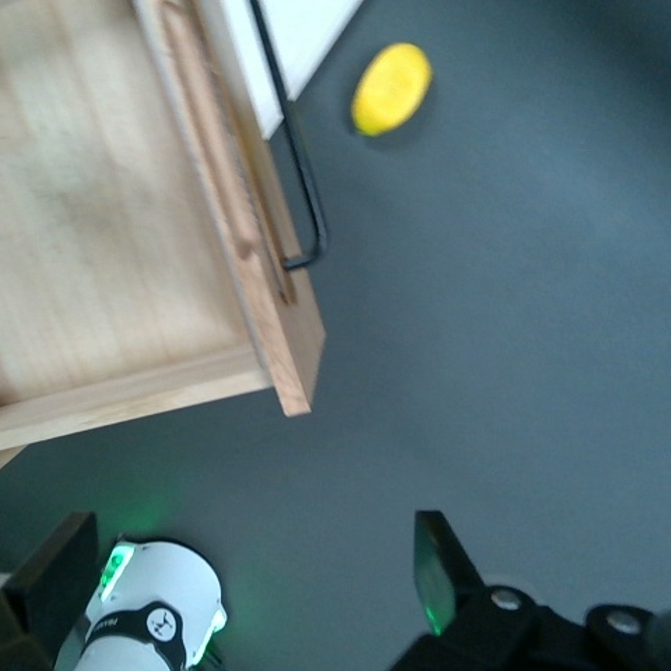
**If the handle is going to bump into the yellow lemon by moving sideways, it has to move which way in the picture, left or right?**
Right.

**From the camera, which is not to the left of the other, the handle or the yellow lemon?**
The yellow lemon.

